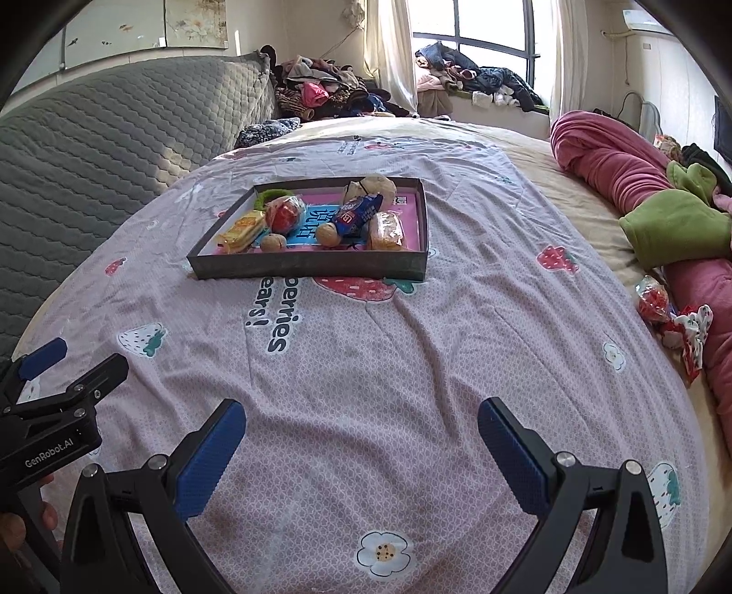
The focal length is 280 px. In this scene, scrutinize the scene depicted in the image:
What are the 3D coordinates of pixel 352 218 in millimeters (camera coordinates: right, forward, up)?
(-14, 320, 121)

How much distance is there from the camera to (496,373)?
19.5 cm

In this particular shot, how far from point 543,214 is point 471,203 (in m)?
0.136

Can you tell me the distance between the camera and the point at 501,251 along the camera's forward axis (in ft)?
1.020

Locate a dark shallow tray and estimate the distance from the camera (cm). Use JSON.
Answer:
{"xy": [311, 268], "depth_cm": 30.1}

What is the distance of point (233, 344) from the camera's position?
0.777ft

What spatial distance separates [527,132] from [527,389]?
300.8 cm

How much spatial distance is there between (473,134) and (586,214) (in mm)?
810

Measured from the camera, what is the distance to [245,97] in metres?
1.014

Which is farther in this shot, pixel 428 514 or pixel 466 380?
pixel 466 380

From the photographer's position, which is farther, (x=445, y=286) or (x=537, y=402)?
(x=445, y=286)

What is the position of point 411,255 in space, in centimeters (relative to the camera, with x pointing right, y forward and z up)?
(4.9, 27.5, 6.5)

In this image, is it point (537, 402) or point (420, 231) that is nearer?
point (537, 402)

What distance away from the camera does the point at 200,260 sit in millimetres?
310

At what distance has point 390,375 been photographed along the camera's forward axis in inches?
7.91

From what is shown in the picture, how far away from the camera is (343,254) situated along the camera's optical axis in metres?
0.284

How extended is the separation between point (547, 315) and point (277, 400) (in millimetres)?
253

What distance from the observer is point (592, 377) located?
17.6 cm
